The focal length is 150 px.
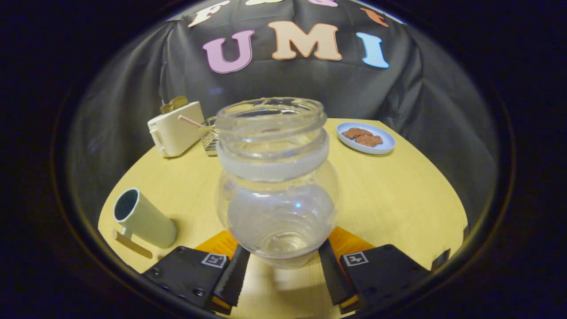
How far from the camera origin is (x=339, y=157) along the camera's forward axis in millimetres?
332

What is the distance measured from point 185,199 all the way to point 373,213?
0.346 meters

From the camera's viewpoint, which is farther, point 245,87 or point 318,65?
point 245,87

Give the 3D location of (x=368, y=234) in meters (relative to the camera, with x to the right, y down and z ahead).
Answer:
(0.119, 0.115, 0.164)

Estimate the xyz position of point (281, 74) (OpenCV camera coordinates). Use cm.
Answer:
(-2.5, -50.1, 57.2)

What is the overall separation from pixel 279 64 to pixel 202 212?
0.731 m

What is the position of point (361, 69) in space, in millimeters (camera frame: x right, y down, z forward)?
(369, -541, 486)

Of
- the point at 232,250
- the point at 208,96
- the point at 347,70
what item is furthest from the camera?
the point at 208,96

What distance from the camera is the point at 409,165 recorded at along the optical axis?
0.949 feet

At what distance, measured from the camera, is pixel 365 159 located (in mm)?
323

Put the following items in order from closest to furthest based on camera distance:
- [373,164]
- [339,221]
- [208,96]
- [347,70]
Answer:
[339,221], [373,164], [347,70], [208,96]

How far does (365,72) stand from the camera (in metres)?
0.494

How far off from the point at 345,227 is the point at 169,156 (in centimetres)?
52.6

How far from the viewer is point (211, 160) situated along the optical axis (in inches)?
13.72

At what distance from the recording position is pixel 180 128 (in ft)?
1.182

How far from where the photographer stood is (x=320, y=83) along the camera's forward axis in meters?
0.585

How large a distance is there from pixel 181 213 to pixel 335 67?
2.717 feet

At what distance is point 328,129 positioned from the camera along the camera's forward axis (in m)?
0.482

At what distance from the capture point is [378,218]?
0.184 meters

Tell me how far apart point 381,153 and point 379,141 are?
0.231 feet

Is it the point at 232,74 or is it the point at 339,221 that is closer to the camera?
the point at 339,221

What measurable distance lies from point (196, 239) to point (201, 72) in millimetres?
896

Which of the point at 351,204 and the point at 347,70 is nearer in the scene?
the point at 351,204
